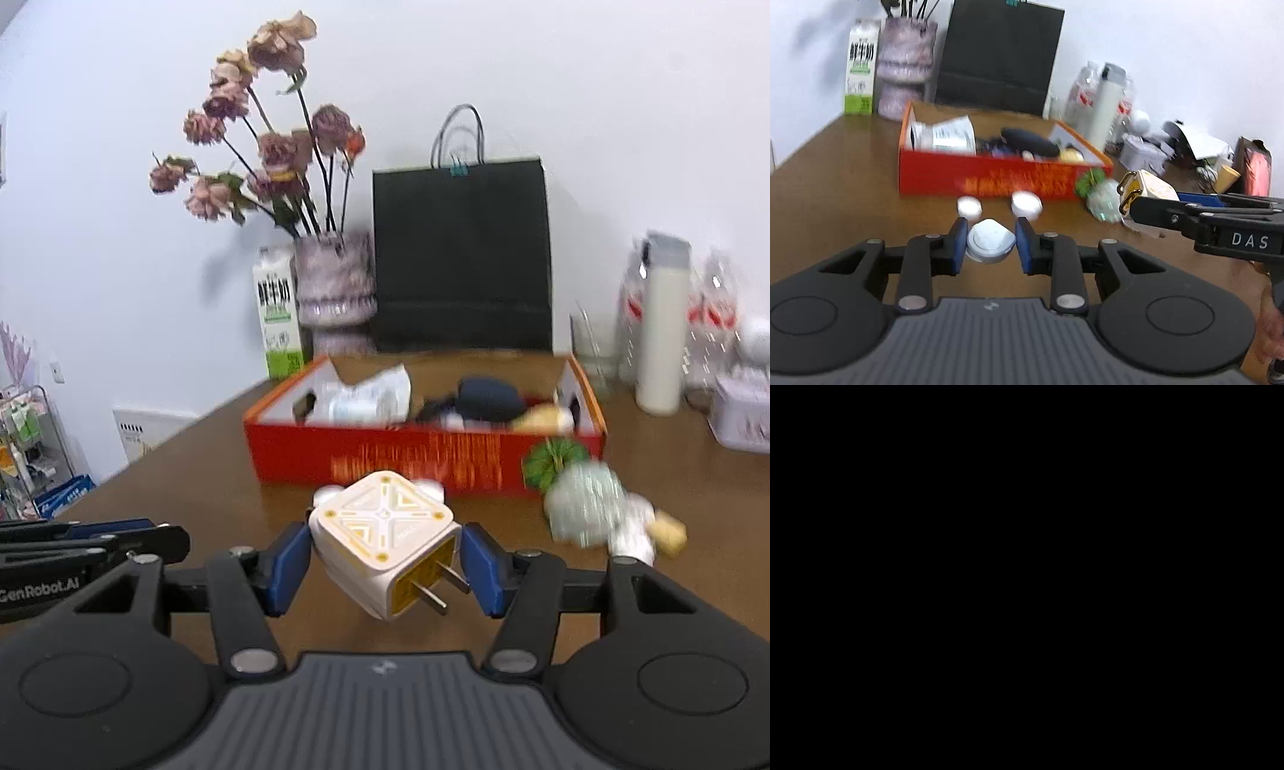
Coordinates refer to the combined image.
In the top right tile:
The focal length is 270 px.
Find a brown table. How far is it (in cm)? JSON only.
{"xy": [832, 190], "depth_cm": 31.7}
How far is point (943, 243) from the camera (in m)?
0.103
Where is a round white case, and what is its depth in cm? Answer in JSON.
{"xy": [990, 241], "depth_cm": 13.4}
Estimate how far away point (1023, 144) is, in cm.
45.3
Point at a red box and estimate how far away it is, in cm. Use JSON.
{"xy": [995, 181], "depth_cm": 36.0}
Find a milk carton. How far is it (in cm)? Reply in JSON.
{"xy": [860, 75], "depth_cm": 55.8}
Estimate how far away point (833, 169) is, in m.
0.362
